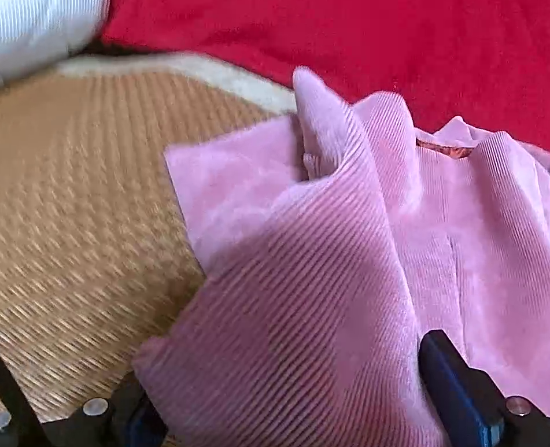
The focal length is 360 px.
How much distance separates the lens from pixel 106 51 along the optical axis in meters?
0.292

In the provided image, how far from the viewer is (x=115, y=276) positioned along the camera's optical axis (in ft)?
0.412

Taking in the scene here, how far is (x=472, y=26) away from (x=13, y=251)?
367 mm

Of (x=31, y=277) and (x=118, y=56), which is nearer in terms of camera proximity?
(x=31, y=277)

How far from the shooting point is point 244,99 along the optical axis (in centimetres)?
24.3

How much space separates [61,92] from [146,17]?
13.4cm

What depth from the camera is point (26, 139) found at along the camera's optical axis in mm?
169

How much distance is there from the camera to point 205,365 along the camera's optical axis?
7.7 cm

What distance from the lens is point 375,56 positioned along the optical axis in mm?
267

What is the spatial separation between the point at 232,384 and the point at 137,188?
11.2cm

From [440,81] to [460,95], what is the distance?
0.021 metres

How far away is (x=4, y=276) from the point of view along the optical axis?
111mm

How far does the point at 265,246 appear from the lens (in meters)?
0.084

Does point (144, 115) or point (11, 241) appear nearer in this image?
point (11, 241)

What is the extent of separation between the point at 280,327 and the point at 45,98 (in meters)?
0.242

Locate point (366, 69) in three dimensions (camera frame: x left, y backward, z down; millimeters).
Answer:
(-74, -269, -130)

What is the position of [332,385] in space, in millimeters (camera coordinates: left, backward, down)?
(-13, -78, 39)

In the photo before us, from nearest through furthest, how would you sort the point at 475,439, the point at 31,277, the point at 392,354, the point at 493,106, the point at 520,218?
1. the point at 475,439
2. the point at 392,354
3. the point at 31,277
4. the point at 520,218
5. the point at 493,106

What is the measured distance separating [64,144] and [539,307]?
0.261 metres

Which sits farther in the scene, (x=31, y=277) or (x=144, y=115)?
(x=144, y=115)

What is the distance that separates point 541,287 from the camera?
13.4 centimetres

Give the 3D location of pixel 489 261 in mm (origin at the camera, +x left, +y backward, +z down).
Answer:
(-104, -149, 18)

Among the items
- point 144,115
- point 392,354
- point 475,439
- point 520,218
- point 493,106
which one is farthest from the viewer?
point 493,106
